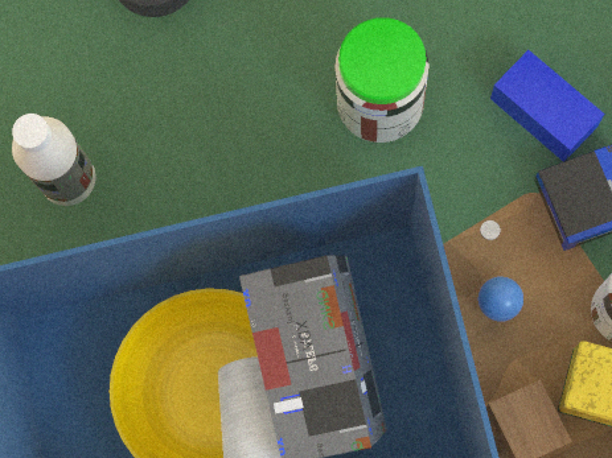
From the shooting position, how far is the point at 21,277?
1.055 meters

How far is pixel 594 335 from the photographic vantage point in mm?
1160

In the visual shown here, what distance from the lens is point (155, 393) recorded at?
1.153 m

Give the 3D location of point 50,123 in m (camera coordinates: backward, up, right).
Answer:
(-1.111, 0.090, -0.218)

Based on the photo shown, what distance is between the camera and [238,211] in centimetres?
102.6

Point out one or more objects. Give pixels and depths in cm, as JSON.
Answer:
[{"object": "box", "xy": [313, 358], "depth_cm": 100.4}]

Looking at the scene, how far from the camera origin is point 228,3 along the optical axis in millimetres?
1255

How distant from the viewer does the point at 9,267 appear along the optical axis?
102.3 centimetres

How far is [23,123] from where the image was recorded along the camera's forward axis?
1.085 m

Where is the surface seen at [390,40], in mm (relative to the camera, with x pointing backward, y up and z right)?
(-1116, 160, 72)

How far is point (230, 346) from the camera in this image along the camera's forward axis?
116.4 centimetres

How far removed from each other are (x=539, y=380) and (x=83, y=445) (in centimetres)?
40.7
